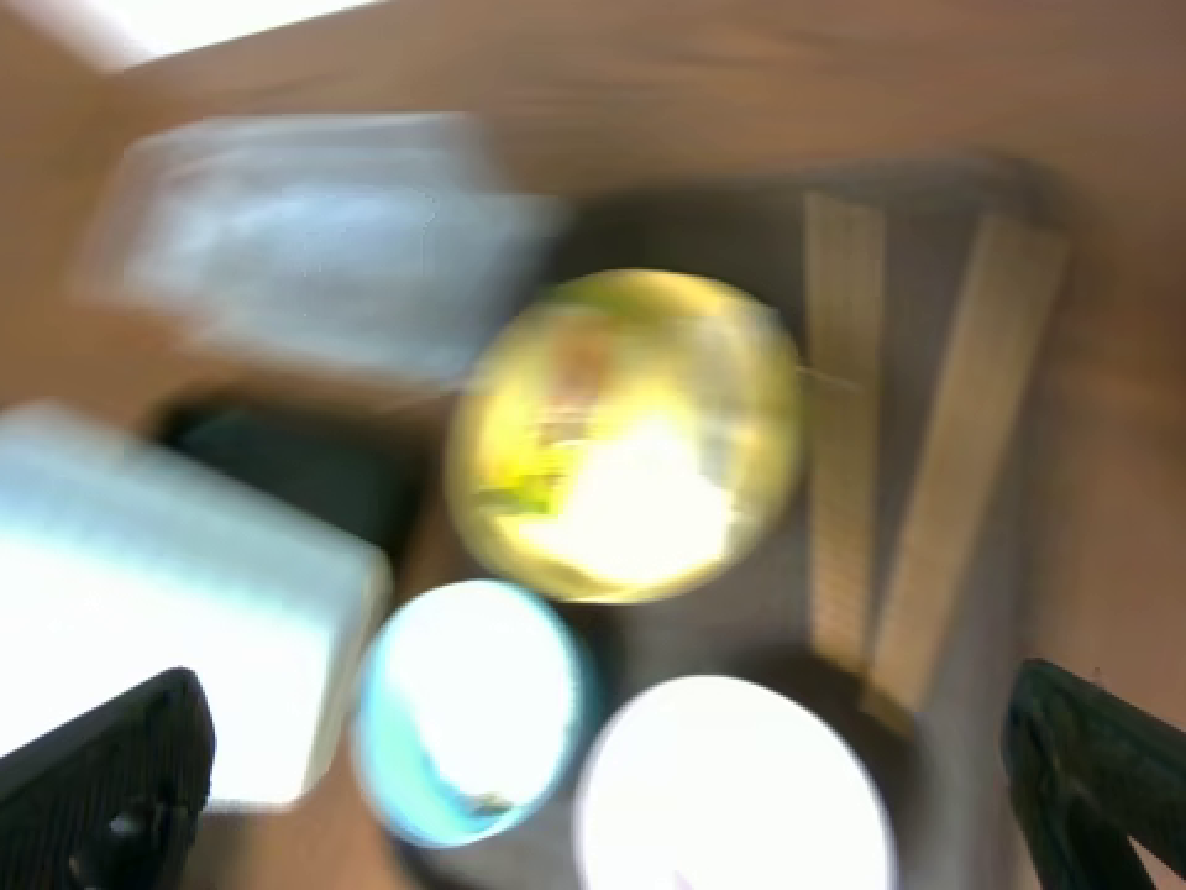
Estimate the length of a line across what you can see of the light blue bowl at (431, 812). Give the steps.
Real size ~ 12.3 cm
Edges: (473, 582), (473, 839)
Apparent size = 839 - 582 = 257 px
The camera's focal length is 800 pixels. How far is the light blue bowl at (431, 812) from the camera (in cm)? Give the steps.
Depth = focal length * real size / apparent size = 800 * 12.3 / 257 = 38.3 cm
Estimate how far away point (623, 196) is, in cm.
49.2
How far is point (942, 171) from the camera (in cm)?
39.7
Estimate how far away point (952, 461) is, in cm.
35.3
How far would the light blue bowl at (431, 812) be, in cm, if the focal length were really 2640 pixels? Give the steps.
Depth = focal length * real size / apparent size = 2640 * 12.3 / 257 = 126.4 cm
